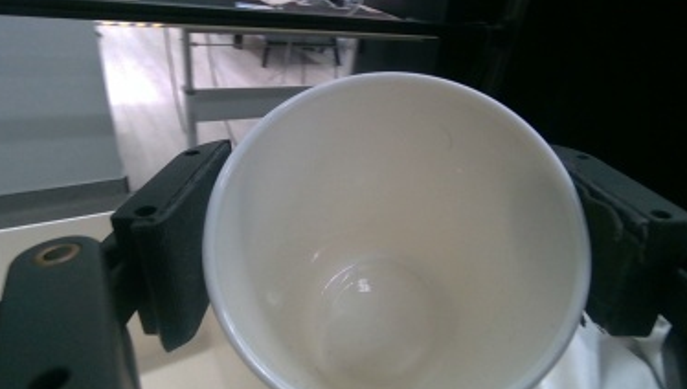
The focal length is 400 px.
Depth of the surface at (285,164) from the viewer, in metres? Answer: 0.104 m
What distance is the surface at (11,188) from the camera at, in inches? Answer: 54.2 in
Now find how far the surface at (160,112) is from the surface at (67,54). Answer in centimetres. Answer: 100.1 cm
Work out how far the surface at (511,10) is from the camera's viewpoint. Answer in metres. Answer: 0.822 m
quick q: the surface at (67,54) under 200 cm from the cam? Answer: yes
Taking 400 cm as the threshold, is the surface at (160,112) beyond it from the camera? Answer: no
